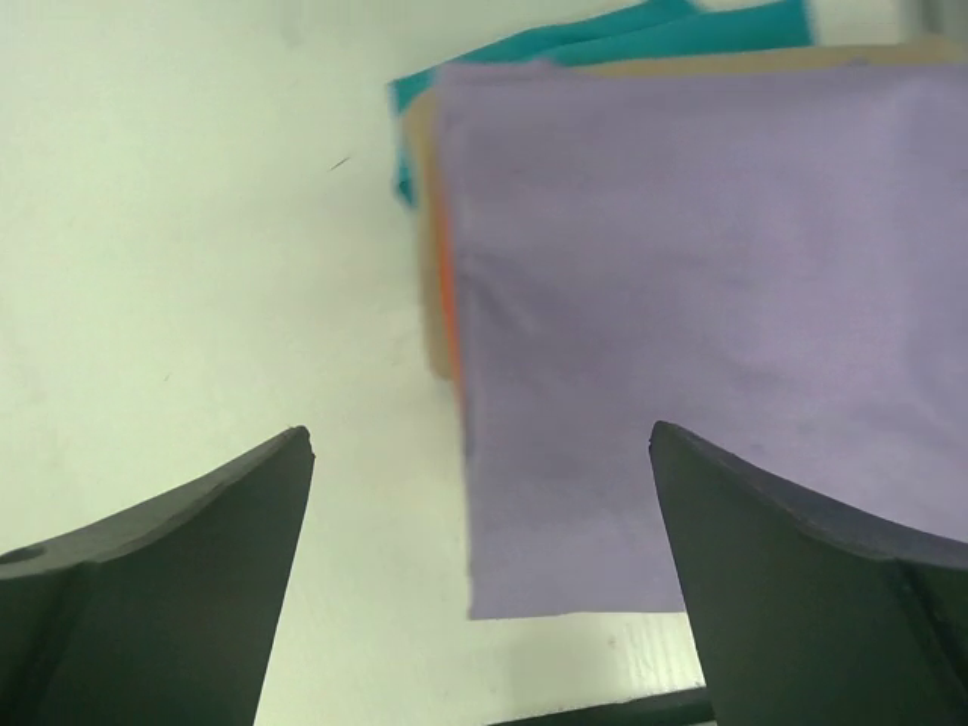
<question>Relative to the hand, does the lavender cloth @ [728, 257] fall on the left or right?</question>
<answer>Pretty sure it's right.</answer>
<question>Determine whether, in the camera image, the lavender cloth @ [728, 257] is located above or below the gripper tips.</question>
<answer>In the camera image, the lavender cloth @ [728, 257] is above the gripper tips.</answer>
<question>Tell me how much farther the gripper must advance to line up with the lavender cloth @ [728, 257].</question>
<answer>Close to 11 cm.</answer>
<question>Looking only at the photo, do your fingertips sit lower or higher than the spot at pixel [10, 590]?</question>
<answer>In the photo, the fingertips appear higher than the spot at pixel [10, 590].</answer>
